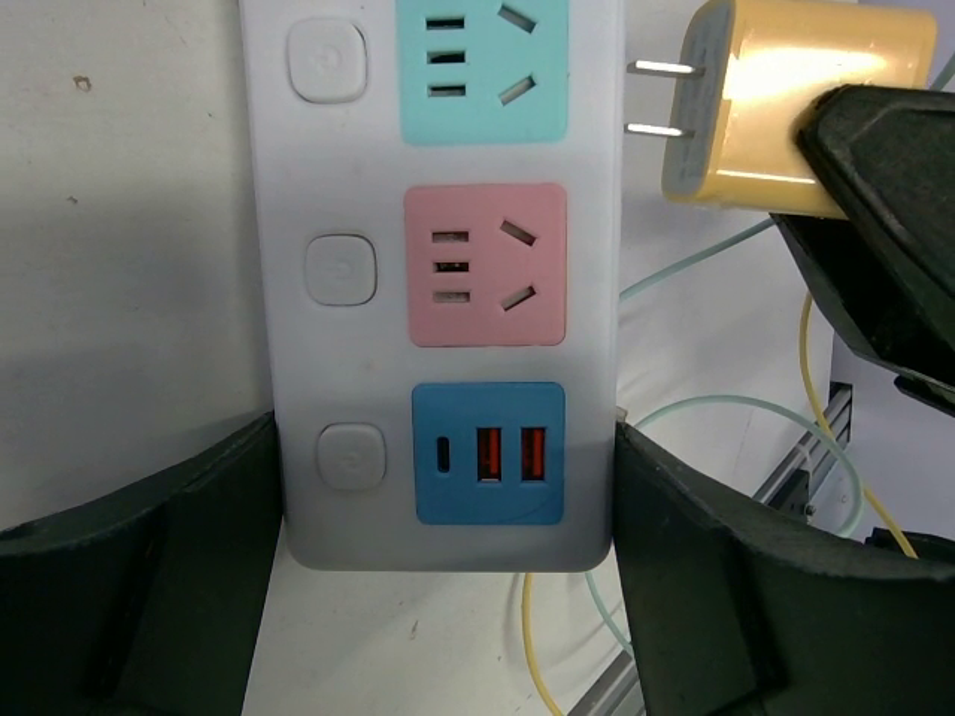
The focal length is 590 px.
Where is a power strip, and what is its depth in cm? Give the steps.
Position in the image: (346, 164)
Endpoints: (266, 286), (617, 286)
Apparent span = 617 − 266 = 351 px
Real span ≈ 7.6 cm
Distance = focal length × real span / apparent span = 590 × 7.6 / 351 = 12.8 cm
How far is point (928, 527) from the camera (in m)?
0.640
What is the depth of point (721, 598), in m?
0.080
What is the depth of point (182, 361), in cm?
13.5
